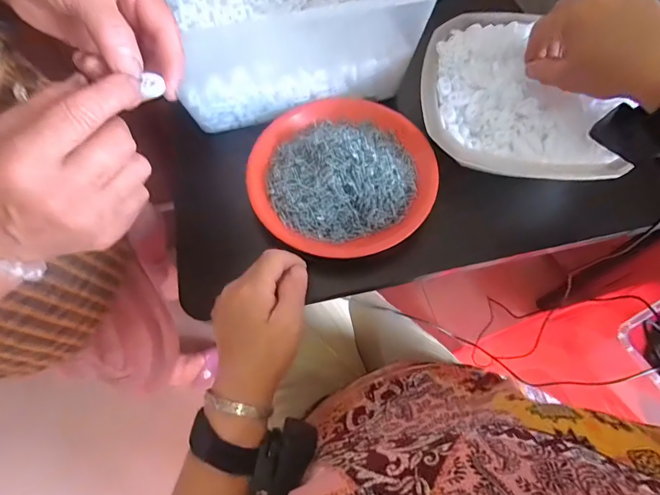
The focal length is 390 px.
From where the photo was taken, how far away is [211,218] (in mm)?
511

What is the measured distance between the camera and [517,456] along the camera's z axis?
0.213 metres

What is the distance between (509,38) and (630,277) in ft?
2.437

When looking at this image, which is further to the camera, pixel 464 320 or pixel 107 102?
pixel 464 320

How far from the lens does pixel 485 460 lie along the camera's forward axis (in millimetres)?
217

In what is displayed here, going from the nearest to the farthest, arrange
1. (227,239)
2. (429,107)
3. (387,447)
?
(387,447) → (429,107) → (227,239)

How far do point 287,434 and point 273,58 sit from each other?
14.90 inches

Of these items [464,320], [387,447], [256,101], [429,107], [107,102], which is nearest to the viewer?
[107,102]

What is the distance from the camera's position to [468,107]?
15.22 inches

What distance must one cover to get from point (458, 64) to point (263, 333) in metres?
0.332

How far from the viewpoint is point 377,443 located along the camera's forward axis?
0.284 metres

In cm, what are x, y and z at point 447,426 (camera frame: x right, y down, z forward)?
(8.2, 12.4, 26.9)

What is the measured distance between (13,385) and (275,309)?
1153mm

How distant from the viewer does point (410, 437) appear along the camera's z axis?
0.274 meters

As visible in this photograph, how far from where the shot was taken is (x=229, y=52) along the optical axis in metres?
0.432

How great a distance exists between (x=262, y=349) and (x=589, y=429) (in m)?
0.214

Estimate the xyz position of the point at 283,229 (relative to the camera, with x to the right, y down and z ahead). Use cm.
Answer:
(-4.6, -1.7, 38.1)

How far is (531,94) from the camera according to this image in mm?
383

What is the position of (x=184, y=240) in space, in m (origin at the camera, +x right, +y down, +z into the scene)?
(-0.186, -0.009, 0.495)

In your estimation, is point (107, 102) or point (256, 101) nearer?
point (107, 102)

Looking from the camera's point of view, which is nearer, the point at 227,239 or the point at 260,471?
the point at 260,471

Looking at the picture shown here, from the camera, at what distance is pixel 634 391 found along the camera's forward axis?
595mm

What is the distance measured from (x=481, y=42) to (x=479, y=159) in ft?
0.463
